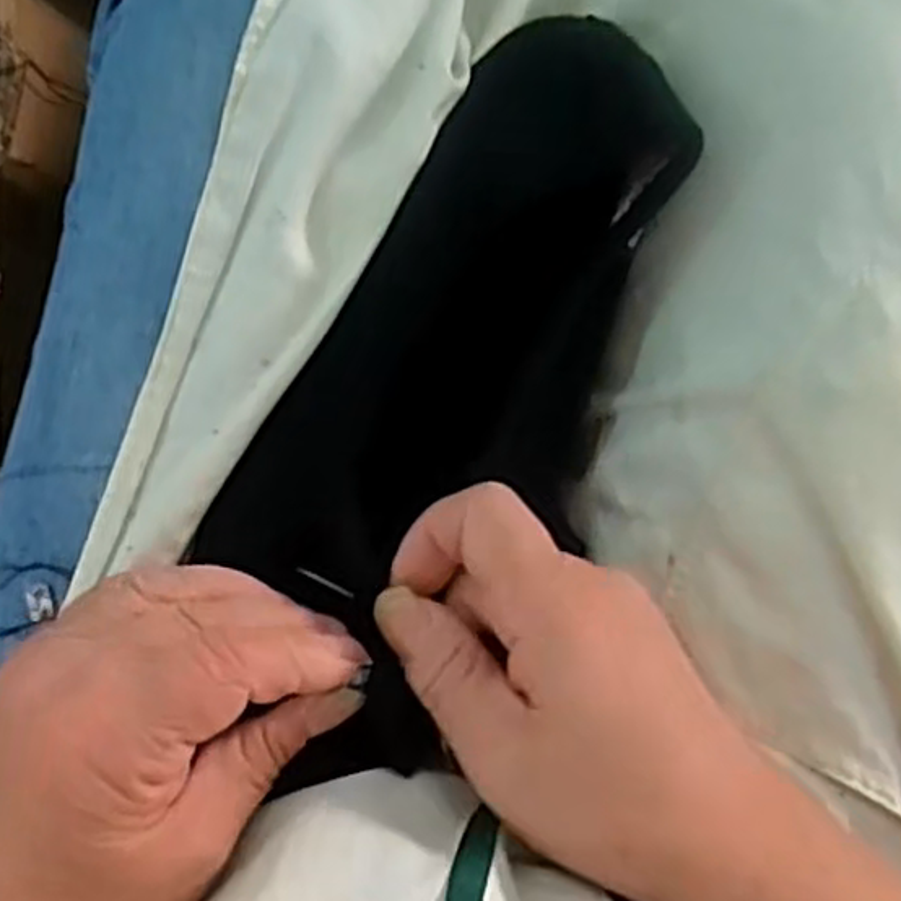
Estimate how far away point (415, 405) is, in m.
0.318
